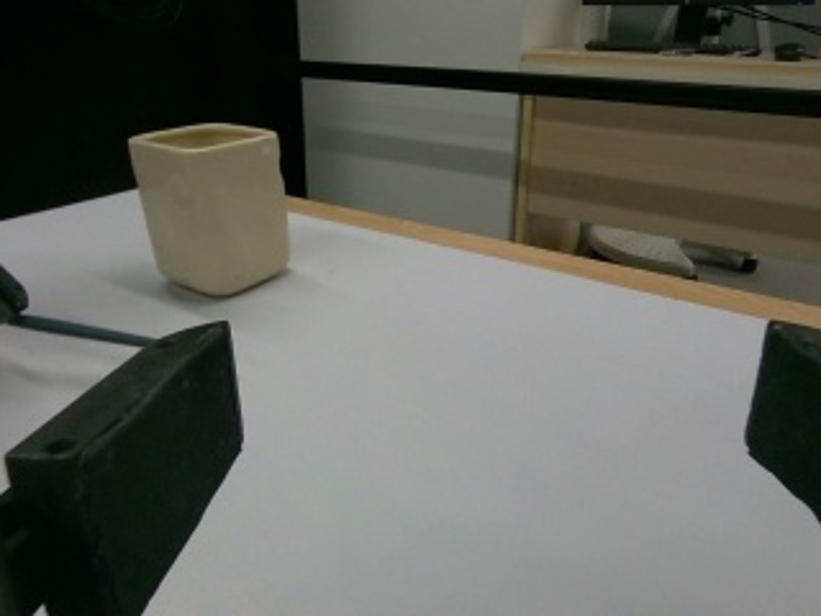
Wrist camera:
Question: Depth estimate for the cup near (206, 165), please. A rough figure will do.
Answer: Depth: 35cm.

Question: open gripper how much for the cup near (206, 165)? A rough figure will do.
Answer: Approximately 9cm.

